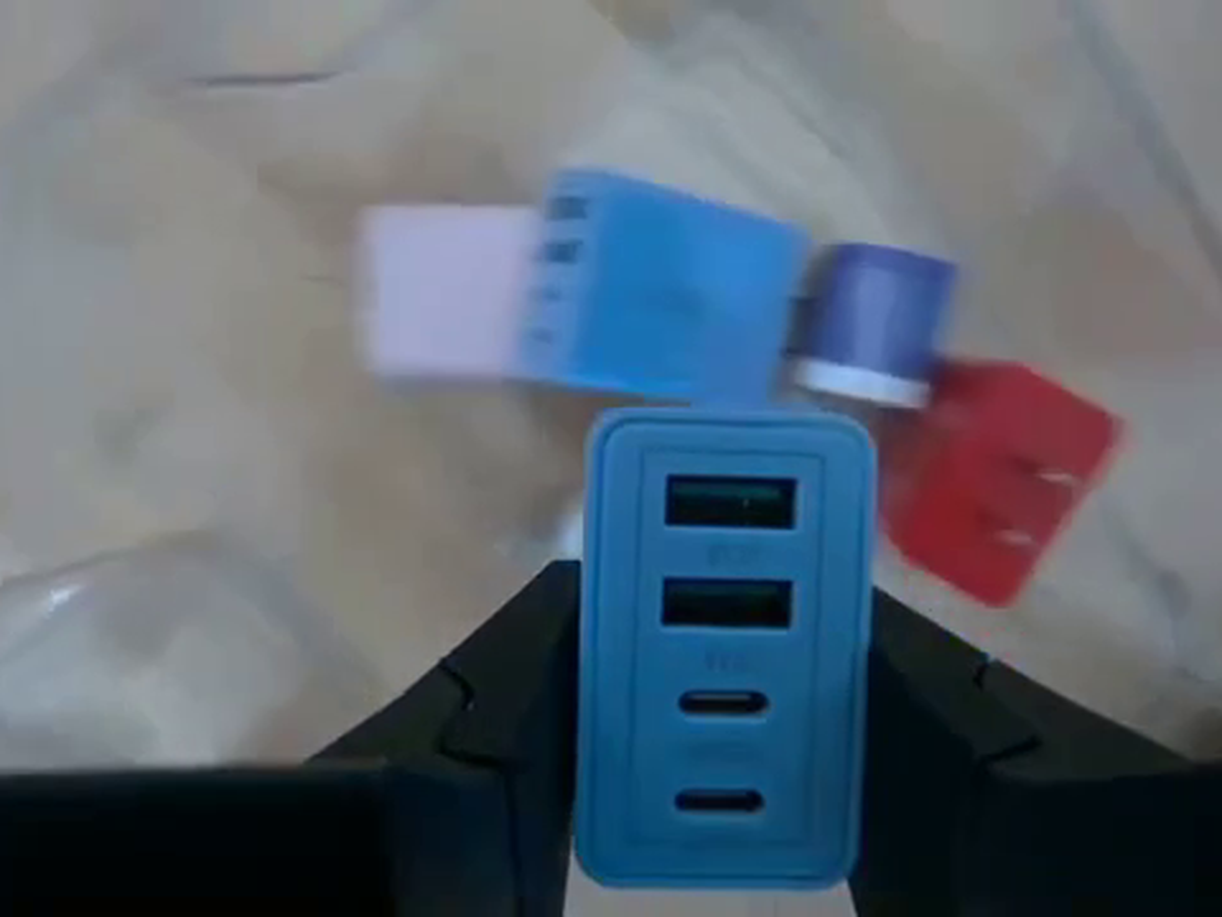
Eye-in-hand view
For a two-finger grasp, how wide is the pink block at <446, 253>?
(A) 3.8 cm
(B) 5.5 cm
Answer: A
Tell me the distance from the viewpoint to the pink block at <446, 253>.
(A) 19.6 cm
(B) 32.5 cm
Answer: A
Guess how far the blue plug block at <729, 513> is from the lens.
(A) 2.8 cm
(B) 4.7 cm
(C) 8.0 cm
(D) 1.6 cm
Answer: C
